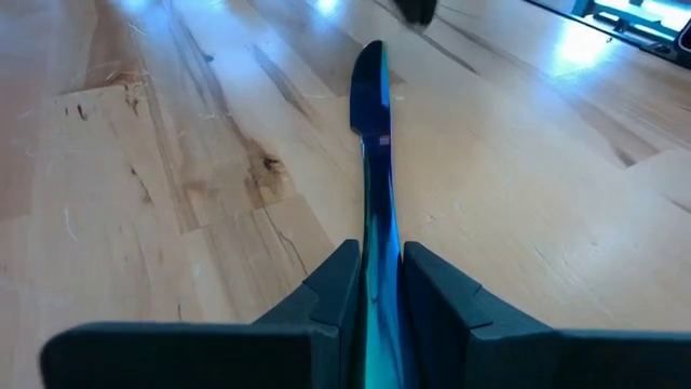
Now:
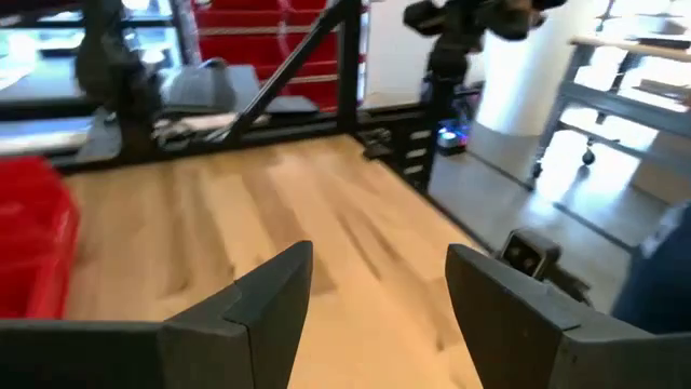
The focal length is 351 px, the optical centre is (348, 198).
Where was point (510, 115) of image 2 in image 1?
out of view
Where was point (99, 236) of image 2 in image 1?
out of view
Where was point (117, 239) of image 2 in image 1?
out of view
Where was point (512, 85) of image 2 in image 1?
out of view
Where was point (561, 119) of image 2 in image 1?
out of view
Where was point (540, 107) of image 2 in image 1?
out of view
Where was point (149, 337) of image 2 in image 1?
on the gripper
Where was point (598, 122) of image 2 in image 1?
out of view
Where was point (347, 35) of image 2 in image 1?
out of view
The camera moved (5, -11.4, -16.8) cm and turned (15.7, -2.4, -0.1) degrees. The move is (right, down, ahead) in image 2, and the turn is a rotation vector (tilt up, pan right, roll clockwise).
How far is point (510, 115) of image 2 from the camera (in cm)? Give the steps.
In image 1: out of view, so can't triangulate
Depth: about 249.4 cm
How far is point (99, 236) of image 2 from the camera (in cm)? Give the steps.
In image 1: out of view, so can't triangulate
Depth: about 40.7 cm
